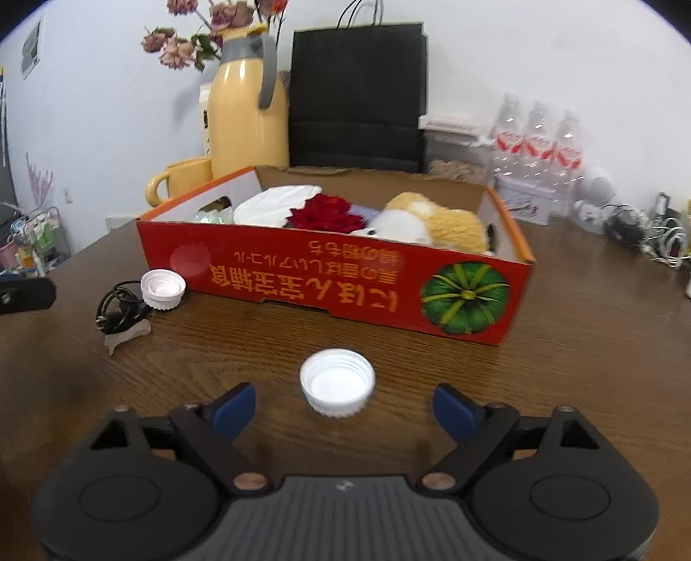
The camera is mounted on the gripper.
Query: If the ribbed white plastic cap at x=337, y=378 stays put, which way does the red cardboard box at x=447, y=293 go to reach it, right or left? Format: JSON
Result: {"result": "left"}
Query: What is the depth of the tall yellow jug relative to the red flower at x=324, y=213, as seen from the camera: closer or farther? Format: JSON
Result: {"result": "farther"}
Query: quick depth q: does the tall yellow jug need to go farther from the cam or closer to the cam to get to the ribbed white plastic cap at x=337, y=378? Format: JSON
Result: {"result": "closer"}
